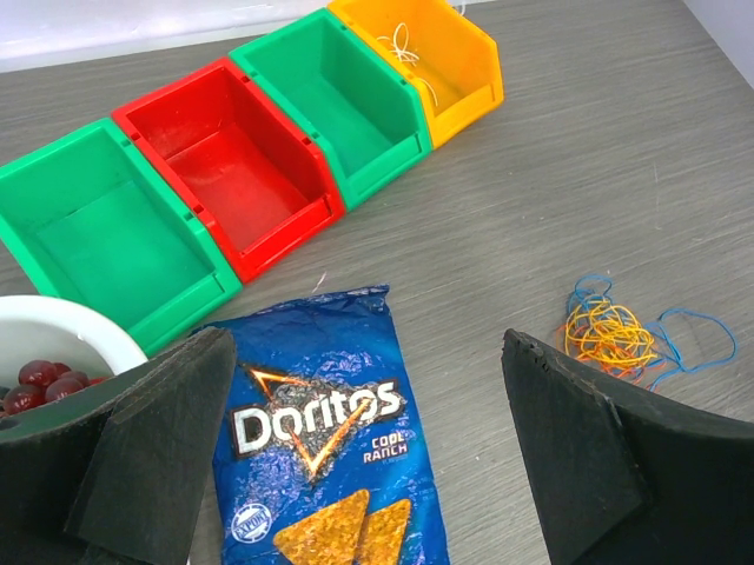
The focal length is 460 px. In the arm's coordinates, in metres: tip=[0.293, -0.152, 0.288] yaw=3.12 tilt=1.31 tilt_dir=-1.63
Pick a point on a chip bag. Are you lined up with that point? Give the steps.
Chip bag: pixel (325, 483)
Spot straight below the gripper: (331, 434)
Gap right in the image ≈ -0.002 m
Gap up in the image ≈ -0.036 m
Image right, in the arm's axes = (cos(yaw), sin(yaw)) = (cos(3.12), sin(3.12)) = (-1.000, 0.022)
Image up, in the arm's axes = (-sin(yaw), cos(yaw)) = (-0.022, -1.000)
Move = gap right · image right + gap up · image up = -0.002 · (-1.000, 0.022) + (-0.036) · (-0.022, -1.000) = (0.003, 0.036) m
New position = tip + move = (0.293, -0.152) + (0.003, 0.036) = (0.296, -0.116) m
Distance to move = √(0.003² + 0.036²) = 0.036 m
Lined up (within 0.02 m)? 0.036 ≥ 0.02, so no
